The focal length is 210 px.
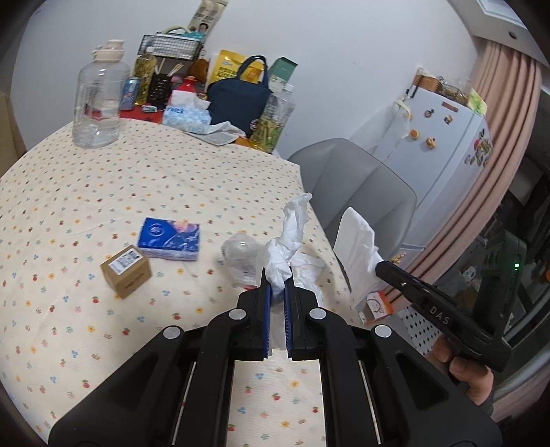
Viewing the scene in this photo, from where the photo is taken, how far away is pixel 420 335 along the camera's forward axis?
1.335m

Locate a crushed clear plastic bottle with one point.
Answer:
[241,256]

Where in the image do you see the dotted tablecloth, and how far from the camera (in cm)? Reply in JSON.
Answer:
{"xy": [144, 179], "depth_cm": 30.8}

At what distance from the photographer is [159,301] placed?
7.12 inches

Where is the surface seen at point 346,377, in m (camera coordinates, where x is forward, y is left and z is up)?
(0.044, -0.020, -0.043)

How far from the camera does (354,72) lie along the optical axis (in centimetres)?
88.2

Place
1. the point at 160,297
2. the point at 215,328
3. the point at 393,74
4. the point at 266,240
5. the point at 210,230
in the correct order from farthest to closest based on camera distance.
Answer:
the point at 393,74, the point at 266,240, the point at 210,230, the point at 160,297, the point at 215,328

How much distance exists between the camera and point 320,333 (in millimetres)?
71

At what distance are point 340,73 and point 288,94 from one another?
22.99 inches

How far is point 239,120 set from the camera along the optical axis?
64.2 cm

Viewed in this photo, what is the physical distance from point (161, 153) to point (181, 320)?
0.355m

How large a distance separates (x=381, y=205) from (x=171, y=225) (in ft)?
1.962

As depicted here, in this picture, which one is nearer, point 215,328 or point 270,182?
point 215,328

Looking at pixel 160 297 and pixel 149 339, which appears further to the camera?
pixel 160 297

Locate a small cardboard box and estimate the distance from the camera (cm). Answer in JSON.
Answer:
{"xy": [125, 271], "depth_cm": 15.8}

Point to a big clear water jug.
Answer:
[97,96]

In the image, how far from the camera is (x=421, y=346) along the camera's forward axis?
123.2 centimetres

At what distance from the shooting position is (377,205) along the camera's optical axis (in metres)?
0.619

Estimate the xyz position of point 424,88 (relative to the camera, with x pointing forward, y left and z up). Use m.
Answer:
(0.849, -0.908, 0.796)

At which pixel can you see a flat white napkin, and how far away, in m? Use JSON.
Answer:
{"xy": [358, 241], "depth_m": 0.244}

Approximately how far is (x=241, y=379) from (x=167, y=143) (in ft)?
1.597

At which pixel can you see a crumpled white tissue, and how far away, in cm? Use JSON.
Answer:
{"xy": [289, 241], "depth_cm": 13.0}

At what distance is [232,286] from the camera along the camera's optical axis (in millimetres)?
238
